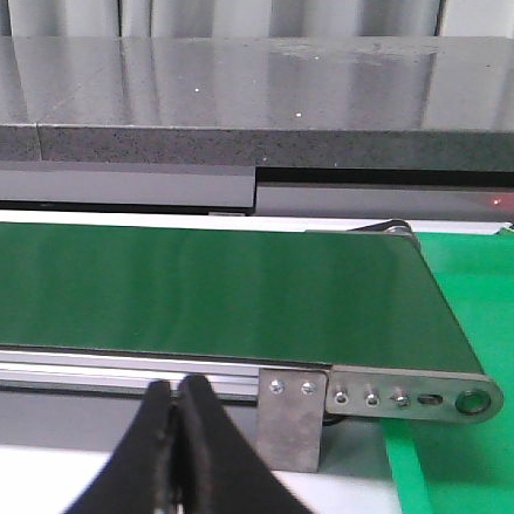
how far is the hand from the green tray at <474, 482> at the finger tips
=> 259 mm
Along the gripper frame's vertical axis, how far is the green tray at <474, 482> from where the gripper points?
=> 144 mm down
